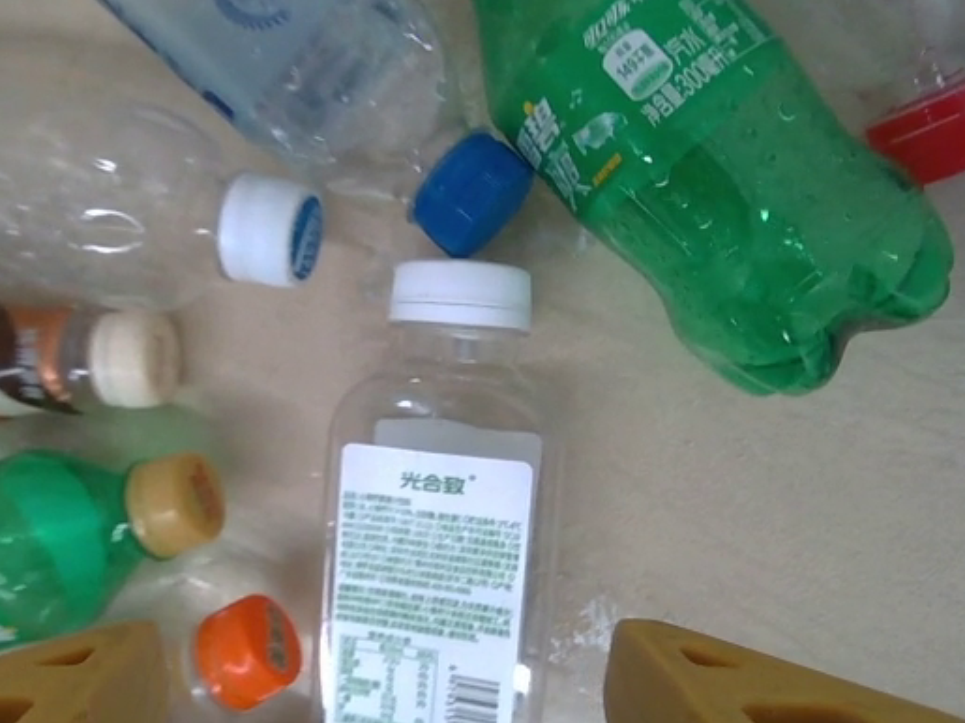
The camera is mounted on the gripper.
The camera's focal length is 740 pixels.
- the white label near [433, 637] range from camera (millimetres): 201
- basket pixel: can't see any basket
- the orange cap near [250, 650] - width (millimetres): 31
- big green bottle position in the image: [724, 169]
